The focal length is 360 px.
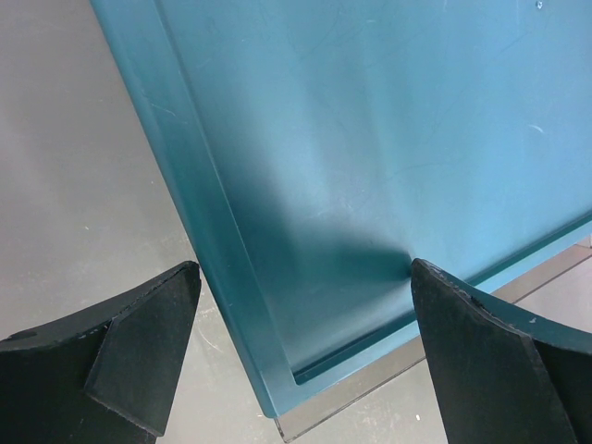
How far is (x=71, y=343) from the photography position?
0.07 metres

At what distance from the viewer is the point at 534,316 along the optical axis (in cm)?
8.6

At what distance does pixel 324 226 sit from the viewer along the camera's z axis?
131 millimetres

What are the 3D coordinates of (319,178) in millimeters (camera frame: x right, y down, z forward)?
(7, -16, 127)

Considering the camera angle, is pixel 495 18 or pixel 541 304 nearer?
pixel 495 18

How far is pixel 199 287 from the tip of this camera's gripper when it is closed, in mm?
44

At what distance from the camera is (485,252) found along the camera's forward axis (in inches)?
6.42

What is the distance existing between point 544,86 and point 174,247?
241 millimetres

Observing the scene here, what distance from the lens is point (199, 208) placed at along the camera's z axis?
0.11 m

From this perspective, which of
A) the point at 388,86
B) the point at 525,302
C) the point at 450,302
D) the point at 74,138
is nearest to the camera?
the point at 450,302

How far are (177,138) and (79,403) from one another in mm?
70

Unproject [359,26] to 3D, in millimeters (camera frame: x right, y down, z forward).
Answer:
(20, -68, 124)

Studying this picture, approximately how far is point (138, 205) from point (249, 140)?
167mm

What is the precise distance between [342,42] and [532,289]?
1.391ft

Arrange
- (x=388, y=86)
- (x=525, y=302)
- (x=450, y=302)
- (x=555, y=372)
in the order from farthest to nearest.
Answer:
(x=525, y=302)
(x=388, y=86)
(x=450, y=302)
(x=555, y=372)

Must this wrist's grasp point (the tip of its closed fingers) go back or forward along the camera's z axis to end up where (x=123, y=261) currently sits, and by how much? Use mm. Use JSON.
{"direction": "forward", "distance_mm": 105}

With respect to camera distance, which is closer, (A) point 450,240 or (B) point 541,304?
(A) point 450,240

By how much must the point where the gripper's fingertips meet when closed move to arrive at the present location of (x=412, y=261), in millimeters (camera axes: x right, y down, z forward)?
(45, -3, 0)

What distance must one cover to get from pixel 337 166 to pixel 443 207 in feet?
0.17

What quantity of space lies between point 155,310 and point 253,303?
32mm

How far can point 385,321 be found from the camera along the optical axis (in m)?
0.15

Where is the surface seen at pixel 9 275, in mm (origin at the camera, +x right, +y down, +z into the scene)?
(-188, 34, 230)

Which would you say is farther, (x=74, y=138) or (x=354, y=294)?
(x=74, y=138)

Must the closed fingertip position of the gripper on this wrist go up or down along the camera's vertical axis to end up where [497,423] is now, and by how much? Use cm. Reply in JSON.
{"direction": "down", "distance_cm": 2.7}

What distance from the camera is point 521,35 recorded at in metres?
0.15

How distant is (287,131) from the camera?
0.12 metres

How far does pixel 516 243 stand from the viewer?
0.17 metres
